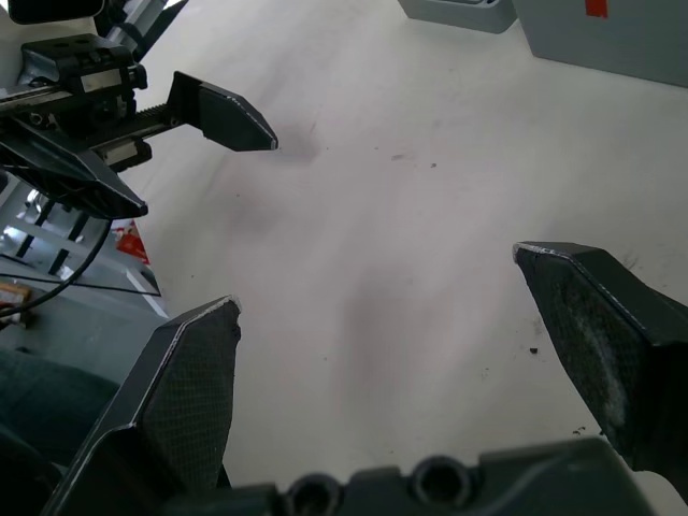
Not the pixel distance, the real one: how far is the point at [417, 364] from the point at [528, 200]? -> Best guess: 6.8 cm.
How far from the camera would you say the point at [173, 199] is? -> 25.9 cm, roughly.
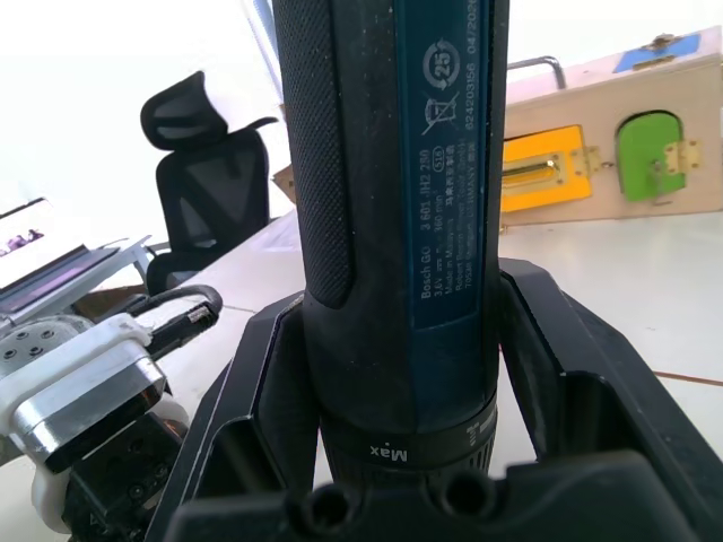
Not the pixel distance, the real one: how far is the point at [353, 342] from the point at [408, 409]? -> Best guess: 1.6 cm.
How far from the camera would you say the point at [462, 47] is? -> 5.9 cm, roughly.
